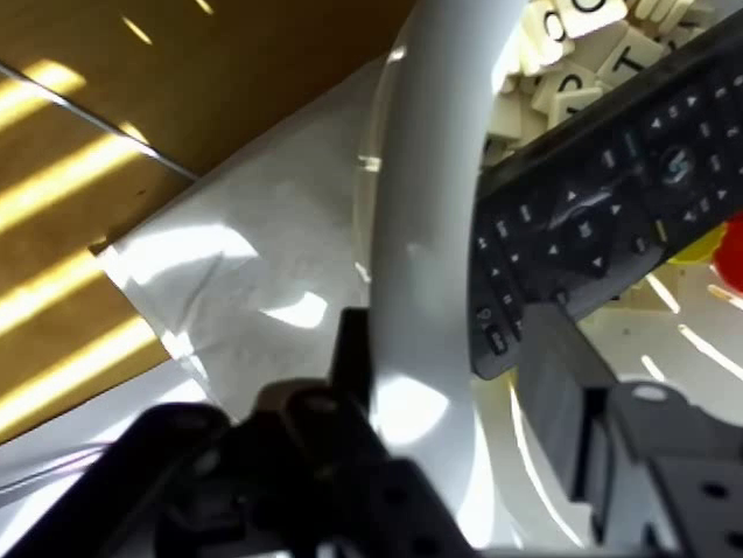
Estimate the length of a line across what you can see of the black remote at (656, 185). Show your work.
Actual size ≈ 5.4 cm
Opposite edges: (599, 99), (693, 241)
Size in pixels = sqrt((693 - 599)^2 + (241 - 99)^2) = 170 px
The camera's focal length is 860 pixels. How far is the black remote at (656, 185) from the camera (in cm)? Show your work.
Depth = focal length * actual size / size in pixels = 860 * 5.4 / 170 = 27.3 cm
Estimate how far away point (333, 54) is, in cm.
28.1
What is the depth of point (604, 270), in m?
0.26
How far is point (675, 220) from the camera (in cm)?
26.1
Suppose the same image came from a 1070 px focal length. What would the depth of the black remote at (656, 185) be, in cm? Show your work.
Depth = focal length * actual size / size in pixels = 1070 * 5.4 / 170 = 34.0 cm
